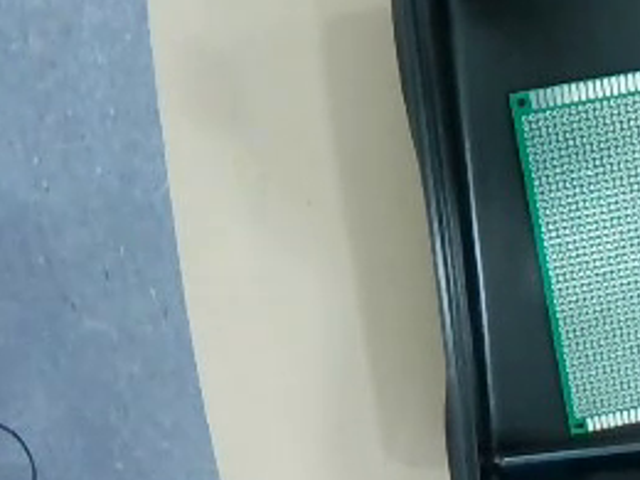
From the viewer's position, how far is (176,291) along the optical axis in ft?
4.172

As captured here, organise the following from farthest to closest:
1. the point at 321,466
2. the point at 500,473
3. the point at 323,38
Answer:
the point at 321,466, the point at 500,473, the point at 323,38

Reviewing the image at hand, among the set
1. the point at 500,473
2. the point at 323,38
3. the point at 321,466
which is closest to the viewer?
the point at 323,38

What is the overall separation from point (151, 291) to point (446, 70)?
1073 millimetres

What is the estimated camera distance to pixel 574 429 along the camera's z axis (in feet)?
0.954

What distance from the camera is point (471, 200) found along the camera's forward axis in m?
0.270

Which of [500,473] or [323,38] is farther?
[500,473]

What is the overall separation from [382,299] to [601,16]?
0.114 metres

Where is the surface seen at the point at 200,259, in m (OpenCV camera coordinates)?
(-0.040, 0.006, 0.295)

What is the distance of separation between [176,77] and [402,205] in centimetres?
8.3

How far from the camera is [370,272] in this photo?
287 mm

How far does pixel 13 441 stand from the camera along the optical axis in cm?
140.8

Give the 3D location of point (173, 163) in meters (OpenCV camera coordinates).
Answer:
(-0.048, -0.024, 0.286)

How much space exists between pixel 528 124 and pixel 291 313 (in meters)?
0.100

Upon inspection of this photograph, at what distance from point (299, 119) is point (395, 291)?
64 mm

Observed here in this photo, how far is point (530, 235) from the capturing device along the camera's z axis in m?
0.273

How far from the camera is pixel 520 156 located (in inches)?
10.44

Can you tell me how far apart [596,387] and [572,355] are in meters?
0.015

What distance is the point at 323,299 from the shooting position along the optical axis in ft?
0.960

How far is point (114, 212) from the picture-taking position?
4.105 feet

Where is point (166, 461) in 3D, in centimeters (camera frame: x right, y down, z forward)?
(-25.2, 34.6, 136.8)

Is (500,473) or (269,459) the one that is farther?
(269,459)
